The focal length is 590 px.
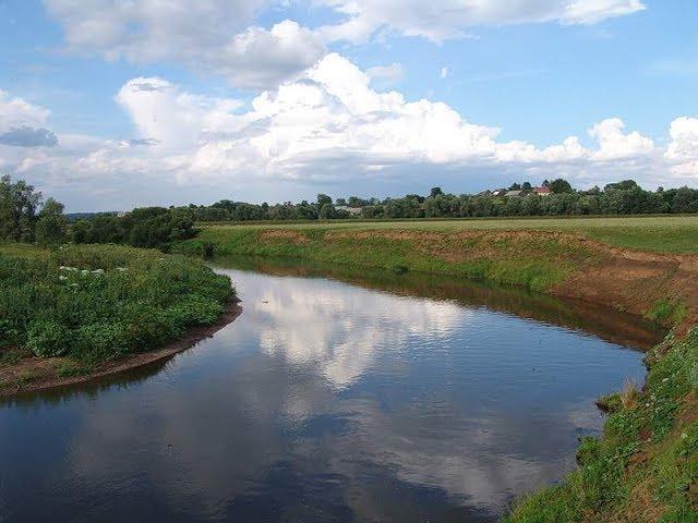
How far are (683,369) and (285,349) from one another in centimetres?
1481

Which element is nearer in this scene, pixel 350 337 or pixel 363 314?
pixel 350 337

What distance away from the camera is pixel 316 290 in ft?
137

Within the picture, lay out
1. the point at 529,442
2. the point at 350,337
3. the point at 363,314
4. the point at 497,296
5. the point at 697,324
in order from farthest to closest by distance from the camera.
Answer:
the point at 497,296, the point at 363,314, the point at 350,337, the point at 697,324, the point at 529,442

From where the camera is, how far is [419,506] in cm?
1154

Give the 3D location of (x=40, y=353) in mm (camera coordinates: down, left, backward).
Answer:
(3289, 10997, -20891)

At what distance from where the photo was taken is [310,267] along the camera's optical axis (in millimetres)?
58188

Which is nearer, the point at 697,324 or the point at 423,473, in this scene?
the point at 423,473

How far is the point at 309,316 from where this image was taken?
3170 centimetres

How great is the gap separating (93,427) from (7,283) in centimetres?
1312

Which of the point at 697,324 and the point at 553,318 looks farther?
the point at 553,318

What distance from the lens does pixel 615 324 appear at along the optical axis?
28.7 meters

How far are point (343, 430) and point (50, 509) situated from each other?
6.89 meters

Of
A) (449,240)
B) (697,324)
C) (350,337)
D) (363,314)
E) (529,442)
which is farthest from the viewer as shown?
(449,240)

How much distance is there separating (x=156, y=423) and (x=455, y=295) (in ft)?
82.4

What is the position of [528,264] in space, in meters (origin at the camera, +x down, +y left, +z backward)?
(0.20, -13.44, -43.84)

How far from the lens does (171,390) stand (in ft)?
63.0

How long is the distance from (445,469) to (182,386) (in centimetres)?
1017

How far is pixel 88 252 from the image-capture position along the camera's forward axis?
130 feet

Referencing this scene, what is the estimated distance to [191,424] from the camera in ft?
52.7

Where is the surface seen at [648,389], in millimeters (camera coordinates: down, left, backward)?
(3503, -8184, -16000)

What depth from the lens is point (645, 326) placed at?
91.8 ft

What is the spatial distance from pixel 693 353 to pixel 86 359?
19.2 meters
